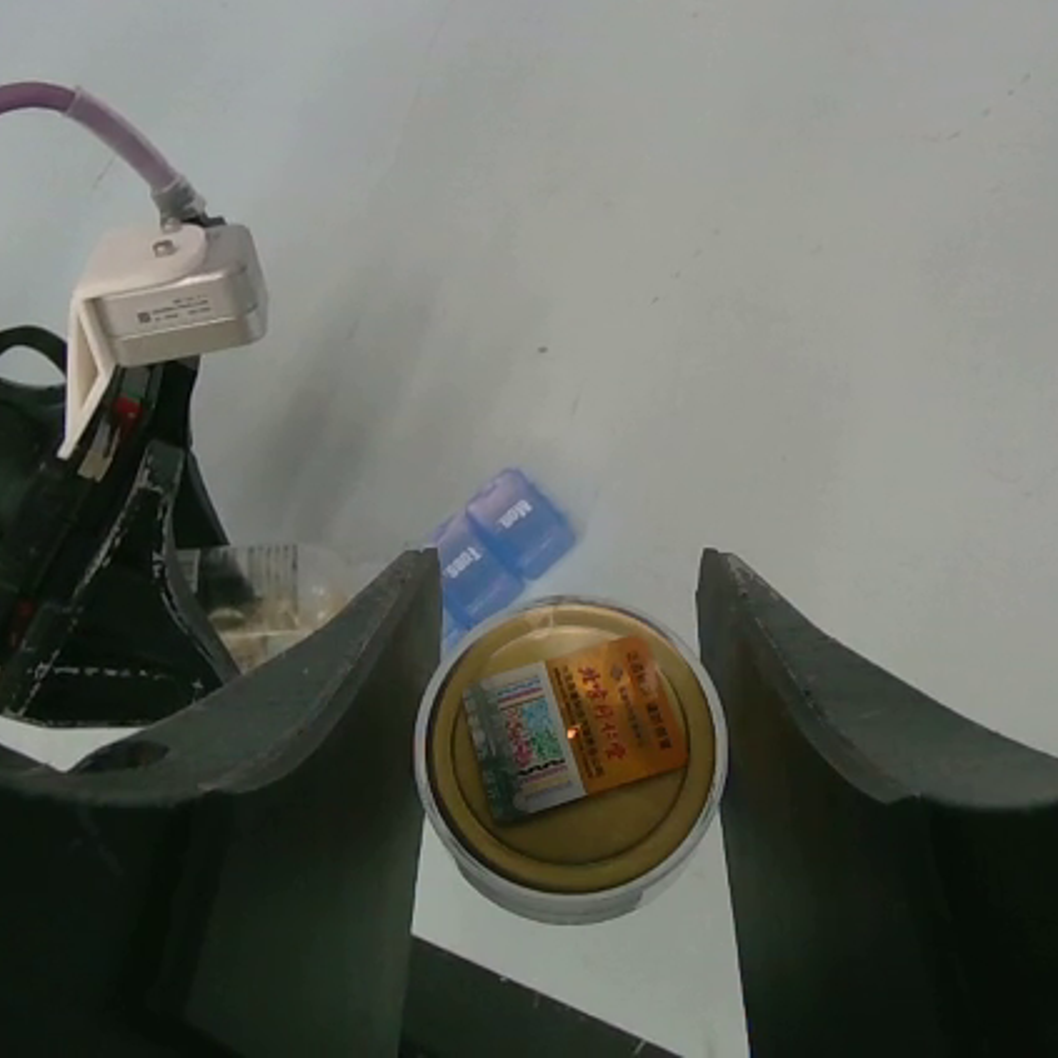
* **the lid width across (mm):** 34
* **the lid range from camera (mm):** 112
